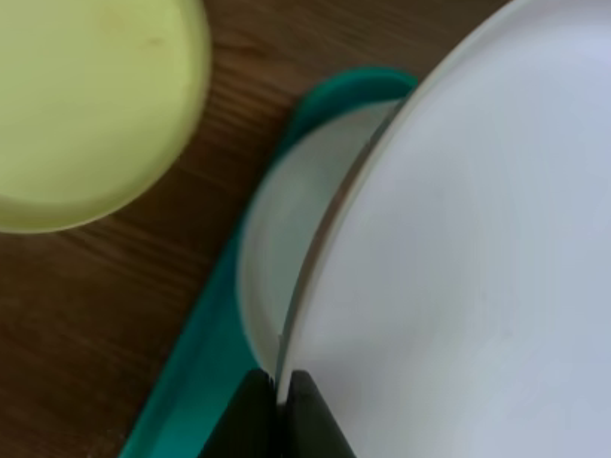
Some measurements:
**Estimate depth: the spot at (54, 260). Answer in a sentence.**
By my estimate, the spot at (54, 260) is 26.5 centimetres from the camera.

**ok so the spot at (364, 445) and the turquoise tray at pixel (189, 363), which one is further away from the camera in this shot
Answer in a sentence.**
Given the spot at (364, 445) and the turquoise tray at pixel (189, 363), the farther one from the lens is the turquoise tray at pixel (189, 363).

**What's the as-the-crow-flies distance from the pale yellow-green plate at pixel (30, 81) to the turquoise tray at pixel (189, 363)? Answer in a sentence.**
The direct distance between the pale yellow-green plate at pixel (30, 81) and the turquoise tray at pixel (189, 363) works out to 18.5 centimetres.

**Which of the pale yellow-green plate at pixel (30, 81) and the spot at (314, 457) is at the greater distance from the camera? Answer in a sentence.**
Depth comparison of the pale yellow-green plate at pixel (30, 81) and the spot at (314, 457): the farther is the pale yellow-green plate at pixel (30, 81).

